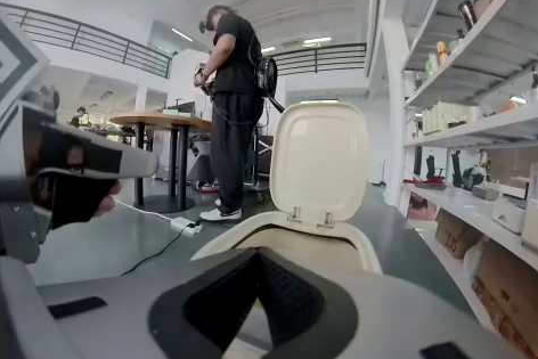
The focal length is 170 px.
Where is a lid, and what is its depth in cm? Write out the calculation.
Pixel: (318, 157)
Endpoints: (272, 161), (365, 164)
Apparent span = sqrt((365 - 272)**2 + (164 - 161)**2) = 93 px
Real span ~ 18.5 cm
Distance from the camera = focal length * real span / apparent span = 170 * 18.5 / 93 = 33.8 cm
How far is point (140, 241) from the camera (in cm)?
80.4
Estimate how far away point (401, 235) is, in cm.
94.8
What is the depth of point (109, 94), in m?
4.865
